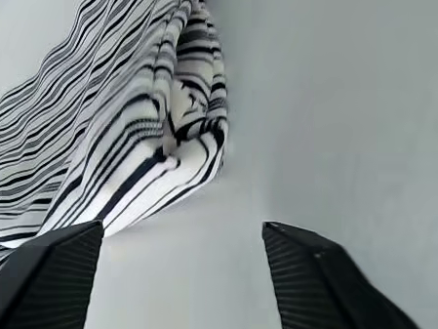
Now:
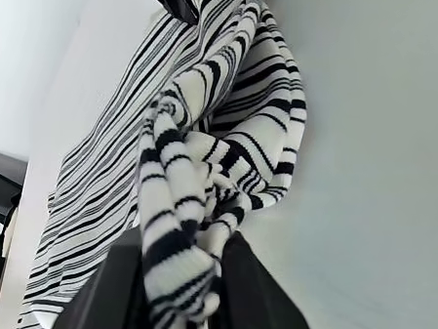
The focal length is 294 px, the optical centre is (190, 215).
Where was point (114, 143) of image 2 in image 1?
[58, 80]
